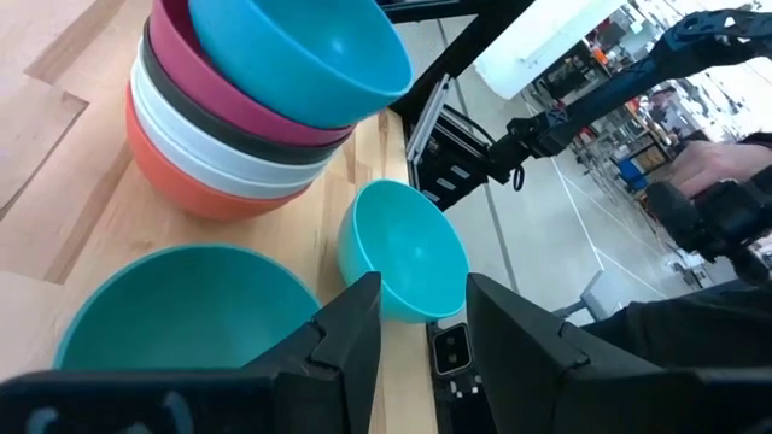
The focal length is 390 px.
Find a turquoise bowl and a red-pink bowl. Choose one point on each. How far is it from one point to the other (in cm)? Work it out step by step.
Turquoise bowl: at (205, 303), depth ≈ 26.4 cm
Red-pink bowl: at (202, 83), depth ≈ 21.2 cm
Offset in the image plane ≈ 13.3 cm
Depth offset = 26.4 - 21.2 = 5.2 cm
Straight-line distance = sqrt(offset in the image plane^2 + depth offset^2) = sqrt(13.3^2 + 5.2^2) = 14.3 cm
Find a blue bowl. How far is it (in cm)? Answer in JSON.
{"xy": [315, 36], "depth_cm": 31.1}
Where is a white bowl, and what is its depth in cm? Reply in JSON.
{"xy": [226, 182], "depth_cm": 25.5}
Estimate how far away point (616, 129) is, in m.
4.82
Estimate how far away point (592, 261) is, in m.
3.56
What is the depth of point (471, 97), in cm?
359.5
